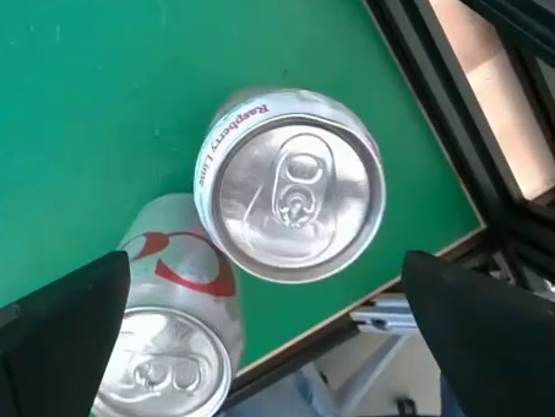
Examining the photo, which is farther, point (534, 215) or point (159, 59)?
point (534, 215)

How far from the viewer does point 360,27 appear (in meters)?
0.234

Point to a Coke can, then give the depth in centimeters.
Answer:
(164, 352), 13.8 centimeters

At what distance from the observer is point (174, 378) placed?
14.1 centimetres

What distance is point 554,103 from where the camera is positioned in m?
0.250

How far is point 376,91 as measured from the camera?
0.248 meters

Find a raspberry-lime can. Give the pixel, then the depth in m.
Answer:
[295,200], 0.133 m

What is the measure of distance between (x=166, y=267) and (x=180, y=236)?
0.082 feet

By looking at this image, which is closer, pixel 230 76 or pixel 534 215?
pixel 230 76

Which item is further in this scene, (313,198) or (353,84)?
(353,84)

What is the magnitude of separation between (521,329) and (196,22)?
211mm

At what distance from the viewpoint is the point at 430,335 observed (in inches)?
3.94

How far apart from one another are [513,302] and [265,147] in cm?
7.9

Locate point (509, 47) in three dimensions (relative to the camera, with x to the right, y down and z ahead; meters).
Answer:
(0.135, -0.095, 0.245)

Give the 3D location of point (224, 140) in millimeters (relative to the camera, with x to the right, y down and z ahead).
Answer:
(-17, -22, 126)

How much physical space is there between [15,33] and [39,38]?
0.044 ft

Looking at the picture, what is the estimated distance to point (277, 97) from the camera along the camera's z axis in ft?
0.421

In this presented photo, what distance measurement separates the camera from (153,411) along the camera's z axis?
0.143m

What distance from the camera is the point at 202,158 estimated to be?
0.132 metres
